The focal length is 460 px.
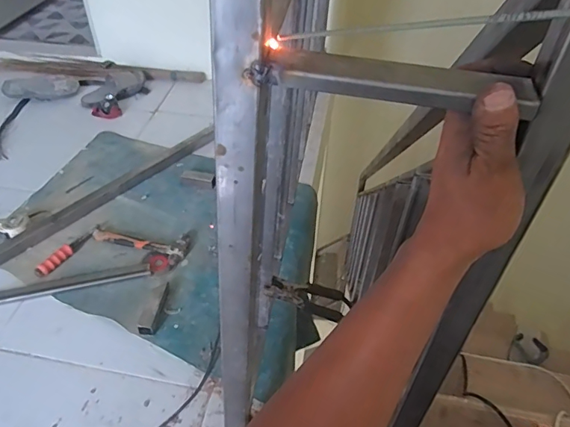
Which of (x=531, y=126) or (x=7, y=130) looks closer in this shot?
(x=531, y=126)

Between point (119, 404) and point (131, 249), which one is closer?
point (119, 404)

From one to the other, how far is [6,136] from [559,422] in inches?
70.06

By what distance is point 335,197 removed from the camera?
2.402 m

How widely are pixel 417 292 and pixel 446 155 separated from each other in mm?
94

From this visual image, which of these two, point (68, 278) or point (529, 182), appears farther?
point (68, 278)

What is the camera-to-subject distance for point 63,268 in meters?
1.129

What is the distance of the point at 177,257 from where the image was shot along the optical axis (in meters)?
1.161

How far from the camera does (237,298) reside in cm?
47.2

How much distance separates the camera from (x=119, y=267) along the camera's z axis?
3.781ft

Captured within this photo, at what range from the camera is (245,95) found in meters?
0.314

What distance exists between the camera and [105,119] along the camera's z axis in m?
1.679

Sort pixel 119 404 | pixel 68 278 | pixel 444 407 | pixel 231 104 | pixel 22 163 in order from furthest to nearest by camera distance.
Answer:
1. pixel 22 163
2. pixel 68 278
3. pixel 444 407
4. pixel 119 404
5. pixel 231 104

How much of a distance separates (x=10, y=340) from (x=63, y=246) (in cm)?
26.2

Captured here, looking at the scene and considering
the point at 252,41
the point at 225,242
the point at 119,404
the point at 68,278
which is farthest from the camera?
the point at 68,278

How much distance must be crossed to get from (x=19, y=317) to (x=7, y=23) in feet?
5.851

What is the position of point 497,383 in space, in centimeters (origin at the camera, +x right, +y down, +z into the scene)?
(54.8, 44.0, 123.0)

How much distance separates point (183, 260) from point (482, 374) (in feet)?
2.757

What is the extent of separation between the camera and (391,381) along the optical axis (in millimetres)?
316

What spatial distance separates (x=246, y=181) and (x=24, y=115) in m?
1.630

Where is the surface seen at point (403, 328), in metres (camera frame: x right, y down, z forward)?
(0.080, 0.079, 0.319)

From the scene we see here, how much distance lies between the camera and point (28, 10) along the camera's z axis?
228.6 centimetres

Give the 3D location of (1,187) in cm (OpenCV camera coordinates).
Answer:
(-86.6, -7.9, 135.5)
